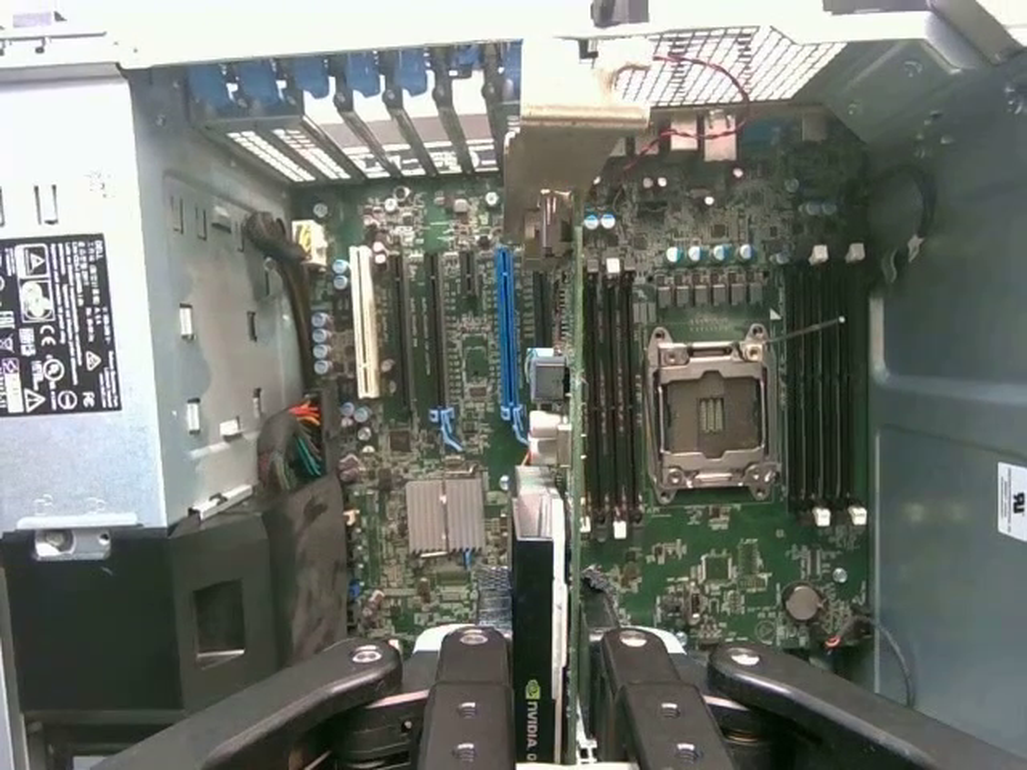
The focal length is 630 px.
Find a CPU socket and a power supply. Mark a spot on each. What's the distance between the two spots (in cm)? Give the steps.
CPU socket: at (706, 409), depth ~ 36.5 cm
Power supply: at (81, 321), depth ~ 22.7 cm
Gap across the image ~ 27.2 cm
Depth gap = 36.5 - 22.7 = 13.8 cm
Total distance = sqrt(gap across the image**2 + depth gap**2) = sqrt(27.2**2 + 13.8**2) = 30.5 cm
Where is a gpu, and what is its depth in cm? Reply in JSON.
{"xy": [538, 644], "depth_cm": 12.0}
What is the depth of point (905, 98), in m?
0.26
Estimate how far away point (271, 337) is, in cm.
33.6
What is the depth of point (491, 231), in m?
0.36
